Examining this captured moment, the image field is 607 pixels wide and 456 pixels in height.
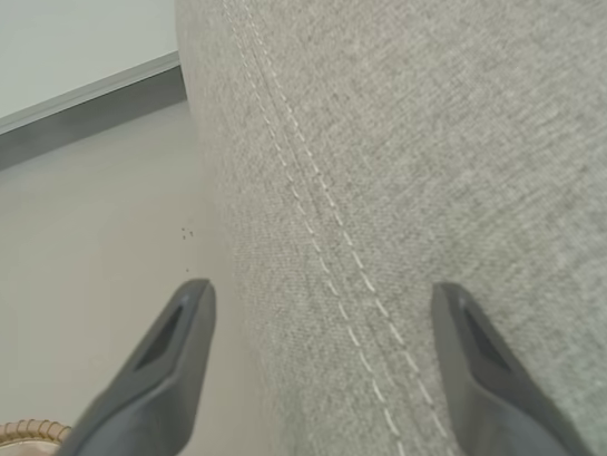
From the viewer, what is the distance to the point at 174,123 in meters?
0.73

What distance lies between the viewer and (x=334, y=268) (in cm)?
12.3

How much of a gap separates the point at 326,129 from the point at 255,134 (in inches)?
1.32

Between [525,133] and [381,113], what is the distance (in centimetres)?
3.6

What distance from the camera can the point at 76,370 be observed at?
1.711 ft

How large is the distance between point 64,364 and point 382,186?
1.643ft

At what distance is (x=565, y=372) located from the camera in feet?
0.28

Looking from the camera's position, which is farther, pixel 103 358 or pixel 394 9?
pixel 103 358

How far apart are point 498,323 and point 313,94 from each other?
8.4 centimetres

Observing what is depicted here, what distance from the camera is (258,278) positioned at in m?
0.15

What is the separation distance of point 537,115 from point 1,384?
576 millimetres

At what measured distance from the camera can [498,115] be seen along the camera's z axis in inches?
4.44

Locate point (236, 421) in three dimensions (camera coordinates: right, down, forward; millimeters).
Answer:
(-55, 162, 447)

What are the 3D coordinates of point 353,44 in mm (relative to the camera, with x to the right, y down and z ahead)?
(14, -49, 149)

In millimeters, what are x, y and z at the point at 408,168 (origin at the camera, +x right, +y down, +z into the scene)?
(23, -13, 120)

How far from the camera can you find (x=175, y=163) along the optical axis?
0.68m

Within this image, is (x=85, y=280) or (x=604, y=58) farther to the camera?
(x=85, y=280)

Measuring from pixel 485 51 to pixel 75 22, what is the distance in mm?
666

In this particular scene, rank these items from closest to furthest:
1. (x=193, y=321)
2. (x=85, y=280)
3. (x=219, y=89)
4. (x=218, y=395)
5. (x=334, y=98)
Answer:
(x=193, y=321) → (x=334, y=98) → (x=219, y=89) → (x=218, y=395) → (x=85, y=280)

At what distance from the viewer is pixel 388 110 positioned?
0.429ft

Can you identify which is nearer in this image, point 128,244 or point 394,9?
point 394,9

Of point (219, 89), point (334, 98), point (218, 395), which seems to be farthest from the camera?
point (218, 395)

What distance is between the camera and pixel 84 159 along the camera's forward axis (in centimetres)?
73.3
